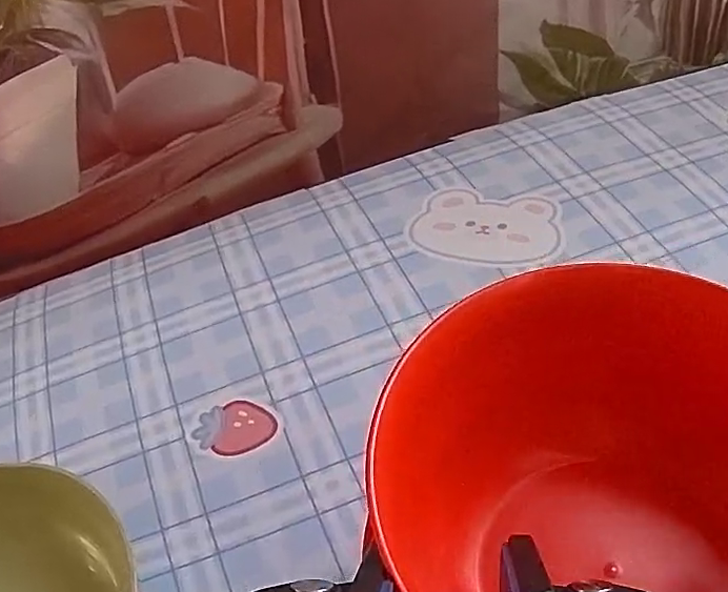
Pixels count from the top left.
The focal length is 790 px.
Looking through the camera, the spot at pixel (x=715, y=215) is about 12.9 in away.
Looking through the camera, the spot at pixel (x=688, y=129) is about 15.0 in away.
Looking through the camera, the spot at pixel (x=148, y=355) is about 12.3 in away.
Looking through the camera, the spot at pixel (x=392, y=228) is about 13.7 in away.
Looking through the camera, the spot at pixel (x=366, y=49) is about 18.7 in away.
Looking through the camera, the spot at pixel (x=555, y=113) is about 16.1 in away.
